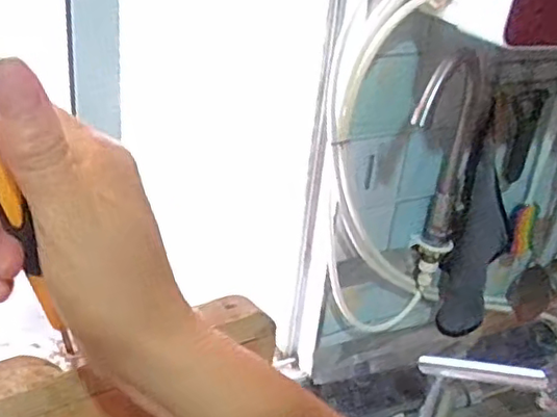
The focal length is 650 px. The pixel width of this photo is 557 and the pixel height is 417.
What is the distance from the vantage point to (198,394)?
0.233 metres

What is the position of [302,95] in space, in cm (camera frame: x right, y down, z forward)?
(3.1, -14.8, 88.9)

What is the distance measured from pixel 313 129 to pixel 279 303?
0.958 ft

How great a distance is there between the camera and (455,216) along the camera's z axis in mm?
955

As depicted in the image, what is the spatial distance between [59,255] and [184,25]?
766mm

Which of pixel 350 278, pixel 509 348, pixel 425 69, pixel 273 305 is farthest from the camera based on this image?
pixel 509 348

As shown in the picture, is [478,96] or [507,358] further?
[507,358]

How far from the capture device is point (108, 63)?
67.0cm

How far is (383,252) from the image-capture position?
3.108 ft

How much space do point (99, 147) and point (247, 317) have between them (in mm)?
143

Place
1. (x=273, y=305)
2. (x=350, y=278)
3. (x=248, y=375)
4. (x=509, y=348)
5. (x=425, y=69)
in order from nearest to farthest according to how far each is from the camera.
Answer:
(x=248, y=375), (x=425, y=69), (x=350, y=278), (x=273, y=305), (x=509, y=348)

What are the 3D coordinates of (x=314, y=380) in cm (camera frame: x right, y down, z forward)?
(5.6, 26.6, 98.2)

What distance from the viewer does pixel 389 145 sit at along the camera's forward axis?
0.864 metres

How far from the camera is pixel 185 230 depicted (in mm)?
1050

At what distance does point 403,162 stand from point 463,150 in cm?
8.9

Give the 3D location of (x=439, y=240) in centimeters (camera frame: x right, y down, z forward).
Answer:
(23.5, 4.9, 95.8)

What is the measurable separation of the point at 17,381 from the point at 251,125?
27.32 inches

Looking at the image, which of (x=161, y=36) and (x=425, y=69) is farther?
(x=161, y=36)

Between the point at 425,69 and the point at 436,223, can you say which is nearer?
the point at 425,69

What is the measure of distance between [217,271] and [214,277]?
0.012m

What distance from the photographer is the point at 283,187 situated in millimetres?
960

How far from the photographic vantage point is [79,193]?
8.61 inches

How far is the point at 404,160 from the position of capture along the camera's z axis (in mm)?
888
